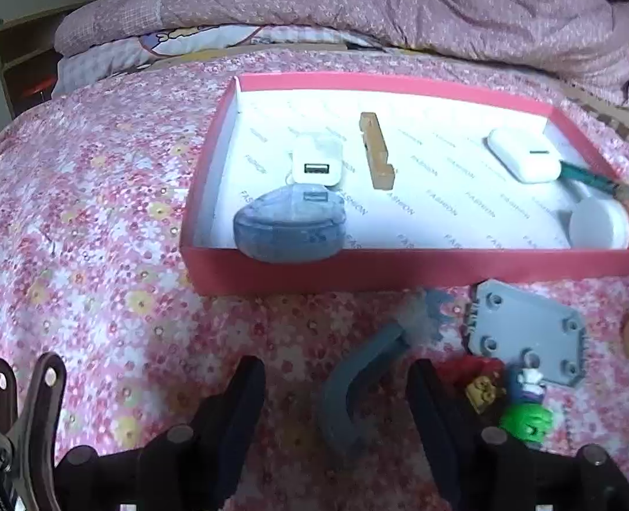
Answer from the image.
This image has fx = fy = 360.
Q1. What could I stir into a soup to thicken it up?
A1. A cornstarch and water slurry

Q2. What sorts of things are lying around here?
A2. A shallow box, a white USB charger, a notched wooden piece, a translucent blue container, a white case, a grey-blue plate, a curved grey-blue object, small colourful figures and floral bedding

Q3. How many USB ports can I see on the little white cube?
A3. One

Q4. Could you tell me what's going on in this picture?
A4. A shallow pinkish-red box with a white lining sits on a floral bedspread, holding a few small items. More small objects, including a curved grey-blue piece and some little colourful figures, lie on the fabric in front of it. Black gripper fingers reach in from the bottom edge, and rumpled bedding is visible behind.

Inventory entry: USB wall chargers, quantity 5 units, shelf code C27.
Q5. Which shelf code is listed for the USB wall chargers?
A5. The shelf code listed is C27.

Q6. From this vantage point, how far off is the spot located at x=593, y=177 in centimetres?
A6. About 18.9 cm

Q7. From where this photo was taken, how far away is the blue oval case located at x=291, y=226 in centimetres?
A7. About 11.6 cm

